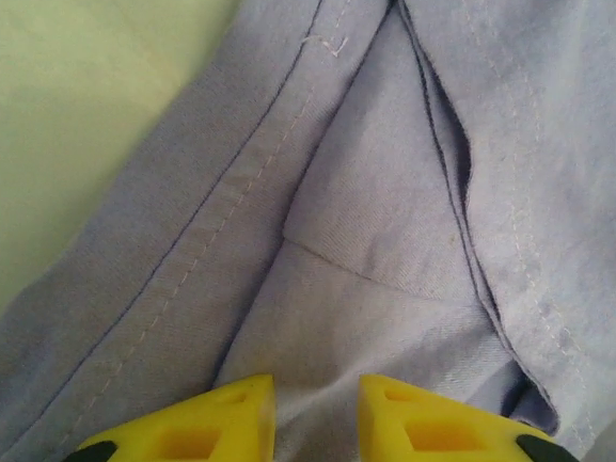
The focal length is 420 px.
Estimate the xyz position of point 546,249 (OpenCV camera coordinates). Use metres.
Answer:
(0.073, 0.006, 0.127)

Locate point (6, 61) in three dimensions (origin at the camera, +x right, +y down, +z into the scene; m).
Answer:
(-0.045, -0.026, 0.063)

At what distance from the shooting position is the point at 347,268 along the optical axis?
3.70 inches

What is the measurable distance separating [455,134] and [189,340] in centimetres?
7.9

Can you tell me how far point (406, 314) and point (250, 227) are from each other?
4.5 centimetres

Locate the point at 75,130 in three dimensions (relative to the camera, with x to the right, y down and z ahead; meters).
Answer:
(-0.038, -0.016, 0.069)

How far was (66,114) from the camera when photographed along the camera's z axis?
68 millimetres

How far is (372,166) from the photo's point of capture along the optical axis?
0.09m

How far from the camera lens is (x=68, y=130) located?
0.224 feet

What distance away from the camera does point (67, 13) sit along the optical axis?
0.07m

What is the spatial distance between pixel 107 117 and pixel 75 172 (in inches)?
0.42

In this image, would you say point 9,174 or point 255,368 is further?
point 255,368

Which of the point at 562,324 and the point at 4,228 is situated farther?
the point at 562,324

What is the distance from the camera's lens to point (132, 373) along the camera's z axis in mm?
77

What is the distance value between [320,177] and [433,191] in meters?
0.03

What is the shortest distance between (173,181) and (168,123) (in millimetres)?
10

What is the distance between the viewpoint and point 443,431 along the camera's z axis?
0.234 ft

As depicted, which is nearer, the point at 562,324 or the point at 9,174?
the point at 9,174

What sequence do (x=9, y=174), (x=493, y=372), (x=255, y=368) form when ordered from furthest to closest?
(x=493, y=372) > (x=255, y=368) > (x=9, y=174)

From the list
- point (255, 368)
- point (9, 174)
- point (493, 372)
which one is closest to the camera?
point (9, 174)

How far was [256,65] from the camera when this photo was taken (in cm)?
8.2

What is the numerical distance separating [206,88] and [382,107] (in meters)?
0.04

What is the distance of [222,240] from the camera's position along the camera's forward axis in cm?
8.3
